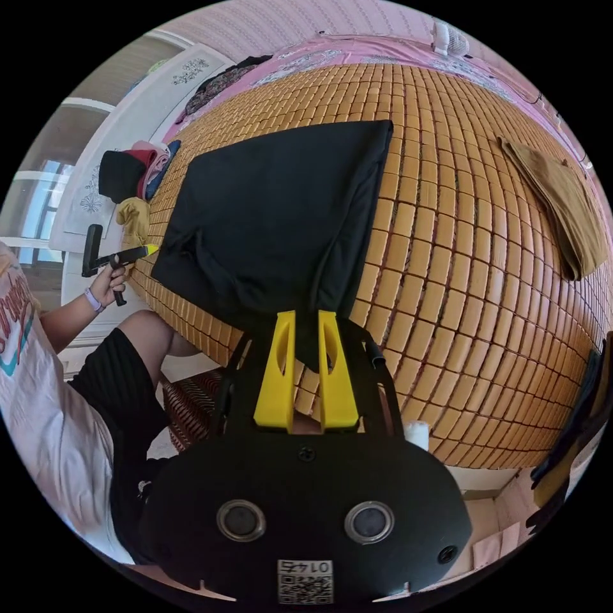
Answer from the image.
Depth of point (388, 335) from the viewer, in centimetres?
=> about 16.6 cm
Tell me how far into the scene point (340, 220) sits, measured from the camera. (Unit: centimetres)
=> about 18.2 cm
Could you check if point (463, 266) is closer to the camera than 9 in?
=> yes
